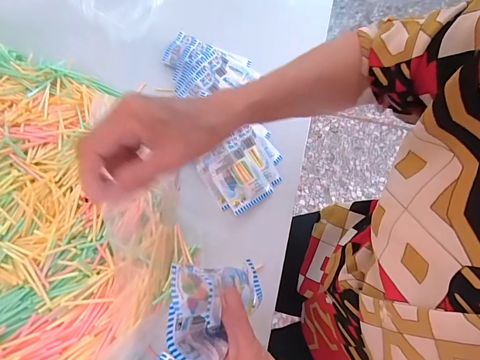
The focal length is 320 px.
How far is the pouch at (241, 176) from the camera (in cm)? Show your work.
Opposite edges: (218, 147), (256, 203)
Real span: about 9.3 cm
Apparent span = sqrt((256 - 218)^2 + (203 - 147)^2) = 68 px
Distance from the camera = focal length * real span / apparent span = 320 * 9.3 / 68 = 43.8 cm
